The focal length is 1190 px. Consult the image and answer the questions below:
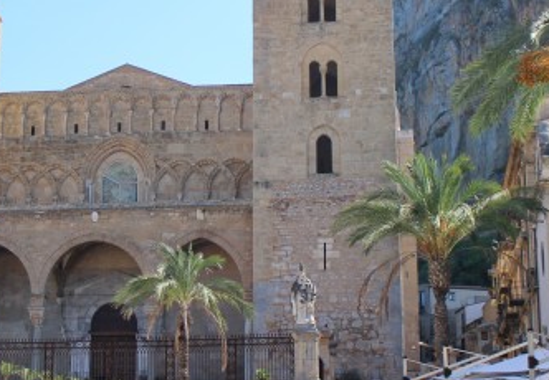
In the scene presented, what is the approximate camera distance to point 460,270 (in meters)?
66.9

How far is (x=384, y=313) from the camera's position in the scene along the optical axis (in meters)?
35.1

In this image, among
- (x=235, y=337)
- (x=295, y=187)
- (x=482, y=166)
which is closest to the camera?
(x=235, y=337)

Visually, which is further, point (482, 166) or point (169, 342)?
point (482, 166)

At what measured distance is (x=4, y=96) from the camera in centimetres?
4148

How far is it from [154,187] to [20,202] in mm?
4667

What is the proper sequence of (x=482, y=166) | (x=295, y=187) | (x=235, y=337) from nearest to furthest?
(x=235, y=337) < (x=295, y=187) < (x=482, y=166)

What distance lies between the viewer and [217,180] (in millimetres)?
39892

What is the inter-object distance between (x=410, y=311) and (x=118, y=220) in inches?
373

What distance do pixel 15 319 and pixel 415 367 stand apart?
1291cm

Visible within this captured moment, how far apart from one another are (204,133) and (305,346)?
1417 cm

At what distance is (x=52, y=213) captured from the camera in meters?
37.4

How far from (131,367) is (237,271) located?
4567 millimetres

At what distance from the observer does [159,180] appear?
39.9 meters

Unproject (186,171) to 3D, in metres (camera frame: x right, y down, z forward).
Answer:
(-2.98, -0.64, 40.14)

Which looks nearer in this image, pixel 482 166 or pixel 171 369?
pixel 171 369

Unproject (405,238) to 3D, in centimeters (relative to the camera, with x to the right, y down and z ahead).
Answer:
(391, 145, 3587)

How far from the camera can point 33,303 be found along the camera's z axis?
36596mm

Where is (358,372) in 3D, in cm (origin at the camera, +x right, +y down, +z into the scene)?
(243, 535, 3521)

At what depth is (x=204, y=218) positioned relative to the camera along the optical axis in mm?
37260

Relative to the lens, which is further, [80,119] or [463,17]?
[463,17]

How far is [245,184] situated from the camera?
131 ft

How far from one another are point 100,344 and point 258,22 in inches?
466
